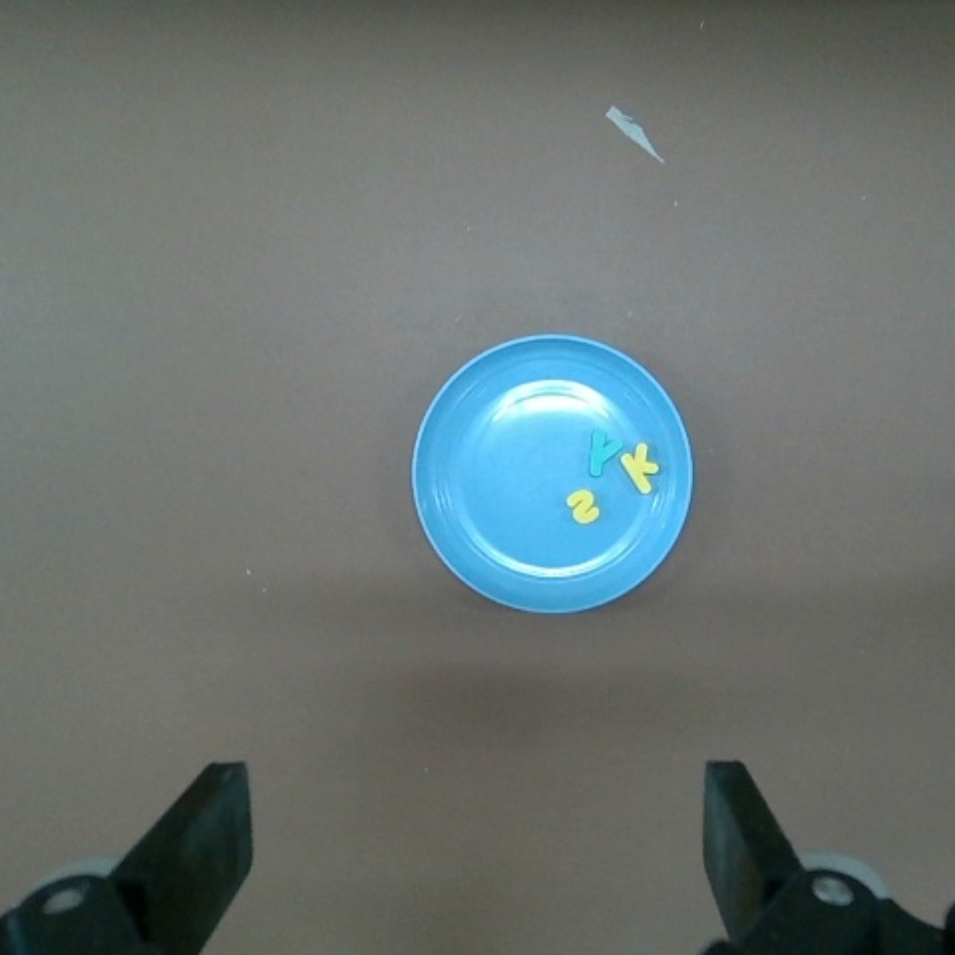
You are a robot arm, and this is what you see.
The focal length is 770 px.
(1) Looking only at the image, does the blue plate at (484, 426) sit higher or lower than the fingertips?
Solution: Higher.
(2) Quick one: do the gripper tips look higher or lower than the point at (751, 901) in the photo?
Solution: Higher.
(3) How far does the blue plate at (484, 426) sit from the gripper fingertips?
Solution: 0.411 m.
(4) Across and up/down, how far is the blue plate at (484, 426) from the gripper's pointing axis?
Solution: 0.022 m to the left and 0.070 m up.
